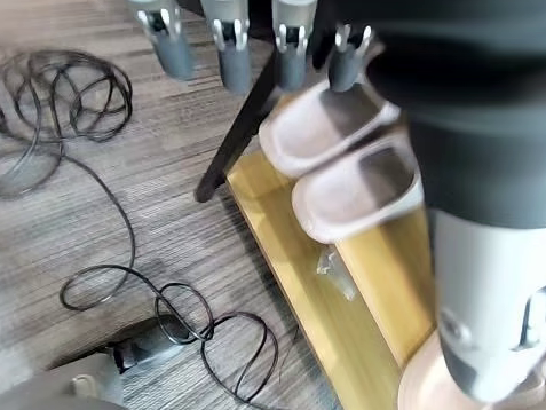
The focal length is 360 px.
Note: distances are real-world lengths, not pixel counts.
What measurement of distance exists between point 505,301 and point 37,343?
1.918 ft

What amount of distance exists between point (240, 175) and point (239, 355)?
1.053 ft

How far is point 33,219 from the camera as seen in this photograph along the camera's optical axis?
54.3cm

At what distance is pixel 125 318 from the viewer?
1.829 ft

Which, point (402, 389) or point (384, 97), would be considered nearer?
point (384, 97)

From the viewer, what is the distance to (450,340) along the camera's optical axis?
0.107 metres

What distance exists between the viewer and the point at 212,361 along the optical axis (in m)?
0.607

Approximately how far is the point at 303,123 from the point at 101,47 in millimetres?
487

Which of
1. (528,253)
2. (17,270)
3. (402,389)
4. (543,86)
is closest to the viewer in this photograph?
(543,86)

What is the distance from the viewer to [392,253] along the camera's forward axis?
445mm

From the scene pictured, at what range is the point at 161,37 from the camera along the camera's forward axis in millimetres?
128

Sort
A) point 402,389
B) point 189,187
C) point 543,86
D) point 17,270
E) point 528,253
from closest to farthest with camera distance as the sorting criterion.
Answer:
point 543,86
point 528,253
point 402,389
point 17,270
point 189,187

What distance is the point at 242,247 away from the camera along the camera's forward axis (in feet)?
2.283

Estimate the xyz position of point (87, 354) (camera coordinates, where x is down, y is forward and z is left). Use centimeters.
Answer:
(21.8, 51.7, 27.0)

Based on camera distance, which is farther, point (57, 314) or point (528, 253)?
point (57, 314)

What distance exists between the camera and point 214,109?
2.536ft

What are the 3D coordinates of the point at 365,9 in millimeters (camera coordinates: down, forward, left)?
(-33, 60, -15)

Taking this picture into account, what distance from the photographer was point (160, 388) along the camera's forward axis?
556mm

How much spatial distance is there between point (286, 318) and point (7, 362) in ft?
1.440

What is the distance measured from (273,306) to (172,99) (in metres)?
0.463

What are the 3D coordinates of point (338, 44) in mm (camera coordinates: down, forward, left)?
(-56, 125, -22)

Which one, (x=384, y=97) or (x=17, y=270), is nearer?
(x=384, y=97)

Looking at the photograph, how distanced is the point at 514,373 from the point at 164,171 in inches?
25.15
